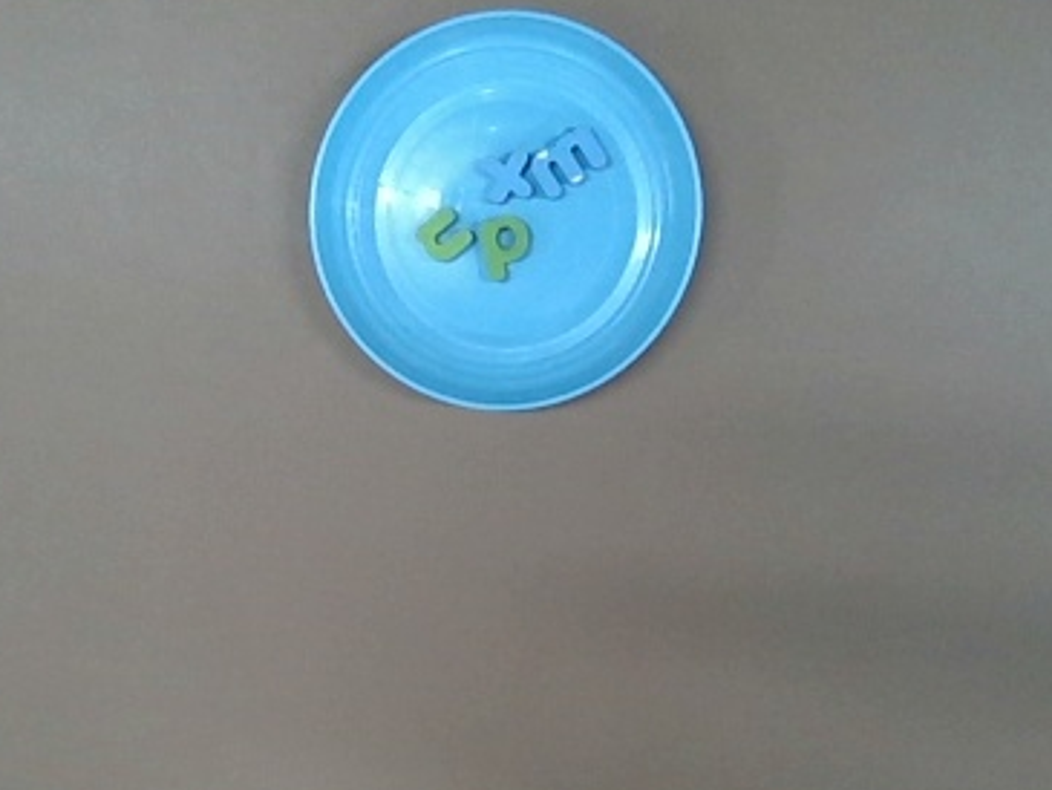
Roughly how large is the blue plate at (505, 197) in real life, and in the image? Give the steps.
True size ~ 19.8 cm
Opposite edges: (507, 12), (507, 407)
Apparent size = 407 - 12 = 395 px
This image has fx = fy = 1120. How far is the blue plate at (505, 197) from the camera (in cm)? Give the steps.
Depth = focal length * true size / apparent size = 1120 * 19.8 / 395 = 56.1 cm
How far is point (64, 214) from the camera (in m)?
0.60
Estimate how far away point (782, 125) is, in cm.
57.6
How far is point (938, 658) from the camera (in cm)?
62.1
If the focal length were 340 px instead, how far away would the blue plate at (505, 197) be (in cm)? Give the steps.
Depth = focal length * true size / apparent size = 340 * 19.8 / 395 = 17.0 cm
